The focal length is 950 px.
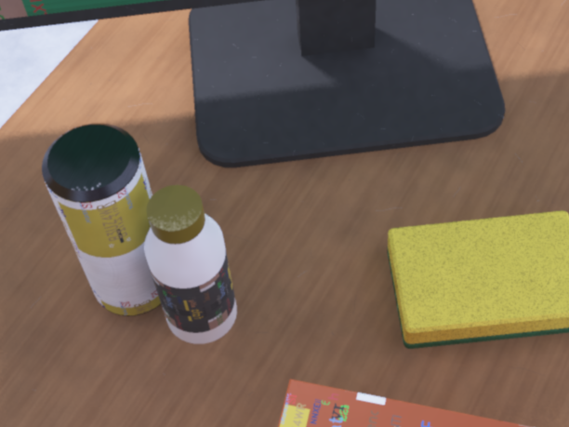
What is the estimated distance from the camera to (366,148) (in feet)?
2.163

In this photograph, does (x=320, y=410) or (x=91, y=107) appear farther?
(x=91, y=107)

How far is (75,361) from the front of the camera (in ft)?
1.920

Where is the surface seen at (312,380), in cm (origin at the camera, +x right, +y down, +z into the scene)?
(1.7, 10.1, 57.0)

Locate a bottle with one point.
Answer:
(189,266)

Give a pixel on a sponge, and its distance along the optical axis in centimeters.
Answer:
[489,280], 57.5 centimeters

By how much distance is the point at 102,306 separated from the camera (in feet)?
1.973

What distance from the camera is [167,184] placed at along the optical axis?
0.659 meters

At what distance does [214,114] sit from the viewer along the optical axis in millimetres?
679

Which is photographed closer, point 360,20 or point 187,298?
point 187,298

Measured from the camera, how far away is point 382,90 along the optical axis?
26.91 inches

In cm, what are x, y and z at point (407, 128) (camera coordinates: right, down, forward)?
(8.6, -5.9, 66.2)

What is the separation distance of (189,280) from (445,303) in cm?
15.6

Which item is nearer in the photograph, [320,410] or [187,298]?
[320,410]

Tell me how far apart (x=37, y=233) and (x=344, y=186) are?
21.1 centimetres

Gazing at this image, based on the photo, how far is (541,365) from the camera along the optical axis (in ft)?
1.864

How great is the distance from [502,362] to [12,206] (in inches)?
13.54

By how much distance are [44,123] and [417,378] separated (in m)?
0.331

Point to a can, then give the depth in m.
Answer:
[105, 212], 0.503 m

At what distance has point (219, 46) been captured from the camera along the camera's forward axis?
2.351 feet
